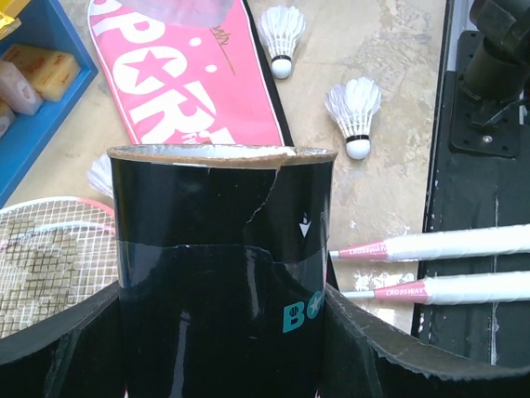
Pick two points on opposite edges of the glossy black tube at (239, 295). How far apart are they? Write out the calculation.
Real span ~ 5.9 cm
Opposite edges: (120, 295), (324, 295)
Span in pixels = 324 - 120 = 204 px
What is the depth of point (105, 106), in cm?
50.4
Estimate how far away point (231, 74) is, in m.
0.486
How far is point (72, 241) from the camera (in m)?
0.405
